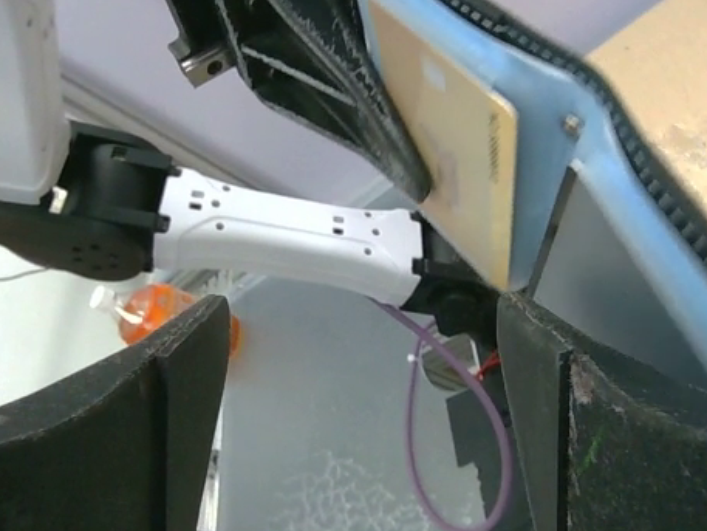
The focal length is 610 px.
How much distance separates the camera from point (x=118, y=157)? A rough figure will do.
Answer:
about 43cm
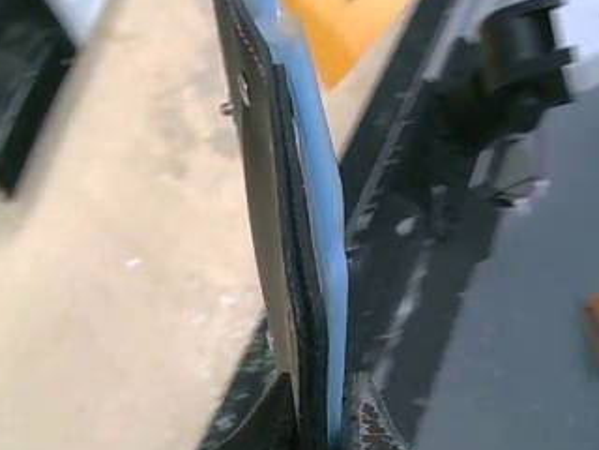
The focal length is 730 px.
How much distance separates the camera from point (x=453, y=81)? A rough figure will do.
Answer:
about 67cm
